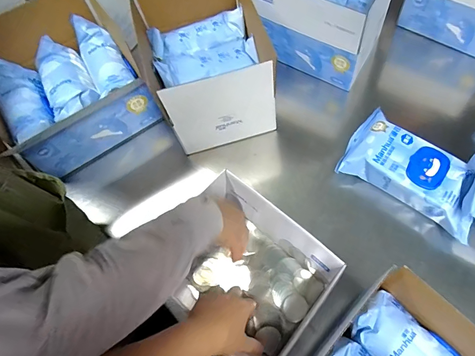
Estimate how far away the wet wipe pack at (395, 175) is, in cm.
63.9
